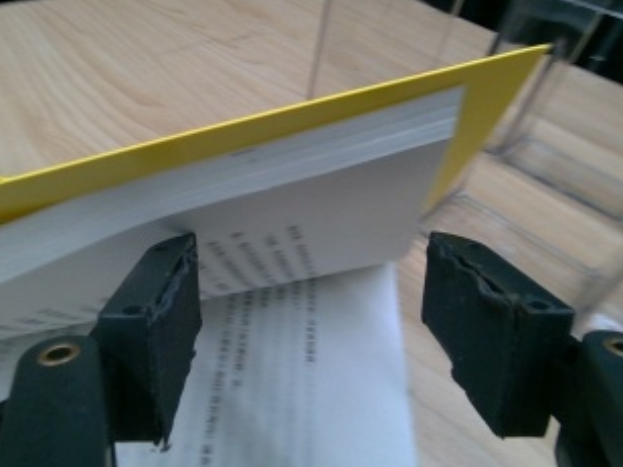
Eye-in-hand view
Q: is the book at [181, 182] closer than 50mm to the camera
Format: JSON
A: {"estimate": false}
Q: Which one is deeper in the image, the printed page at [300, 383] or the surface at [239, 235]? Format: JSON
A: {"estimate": "printed page at [300, 383]"}
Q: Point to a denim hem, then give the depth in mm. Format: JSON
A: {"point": null, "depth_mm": null}
